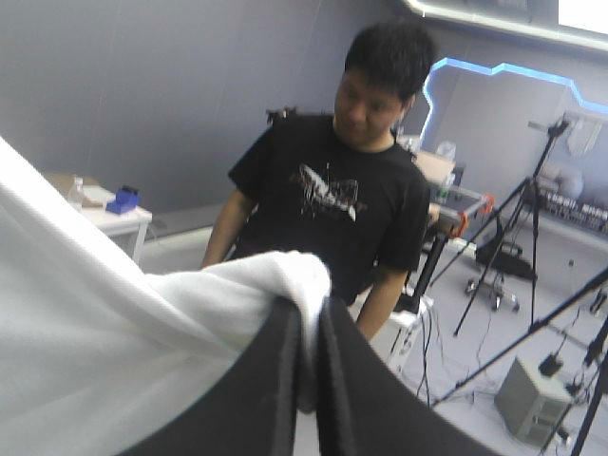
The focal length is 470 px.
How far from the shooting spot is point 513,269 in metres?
3.781

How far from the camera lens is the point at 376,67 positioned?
2.753 ft

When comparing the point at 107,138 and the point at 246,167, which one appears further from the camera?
the point at 107,138

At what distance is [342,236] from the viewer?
3.557ft

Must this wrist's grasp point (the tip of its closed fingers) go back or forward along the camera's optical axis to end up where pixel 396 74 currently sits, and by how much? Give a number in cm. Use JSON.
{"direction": "forward", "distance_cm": 71.6}

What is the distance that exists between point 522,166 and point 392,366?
272.1cm

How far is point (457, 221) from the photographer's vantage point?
7.886 ft

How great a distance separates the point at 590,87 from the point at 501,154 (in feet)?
2.823

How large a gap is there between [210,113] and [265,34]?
2.197 feet

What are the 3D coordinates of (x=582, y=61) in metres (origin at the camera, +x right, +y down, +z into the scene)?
(2.332, -1.206, 3.943)

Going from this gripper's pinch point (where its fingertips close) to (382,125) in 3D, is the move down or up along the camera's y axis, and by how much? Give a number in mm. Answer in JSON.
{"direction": "up", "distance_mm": 193}

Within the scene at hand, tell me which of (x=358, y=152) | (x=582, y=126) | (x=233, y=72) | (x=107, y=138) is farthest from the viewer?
(x=582, y=126)

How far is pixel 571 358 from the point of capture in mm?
2642

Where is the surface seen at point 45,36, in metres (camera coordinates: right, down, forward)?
(-1.101, -0.725, 2.025)

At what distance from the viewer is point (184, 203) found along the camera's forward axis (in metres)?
3.337

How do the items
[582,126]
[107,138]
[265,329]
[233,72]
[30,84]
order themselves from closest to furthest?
[265,329] → [30,84] → [107,138] → [233,72] → [582,126]

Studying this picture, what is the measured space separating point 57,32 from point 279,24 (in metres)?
1.614

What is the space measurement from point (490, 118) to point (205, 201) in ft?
8.482

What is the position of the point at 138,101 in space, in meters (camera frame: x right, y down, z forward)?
(-0.902, -0.575, 2.589)

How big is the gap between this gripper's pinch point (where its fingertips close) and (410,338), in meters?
2.026

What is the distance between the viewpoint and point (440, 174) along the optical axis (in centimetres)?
341.8

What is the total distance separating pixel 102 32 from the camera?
87.90 inches

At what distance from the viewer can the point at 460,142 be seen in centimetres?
428.4

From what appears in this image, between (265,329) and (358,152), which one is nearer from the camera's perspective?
(265,329)

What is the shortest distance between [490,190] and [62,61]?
11.310ft

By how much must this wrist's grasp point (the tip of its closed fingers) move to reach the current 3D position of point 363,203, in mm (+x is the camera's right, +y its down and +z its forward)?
(135, -37, 931)

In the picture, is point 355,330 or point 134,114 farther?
point 134,114
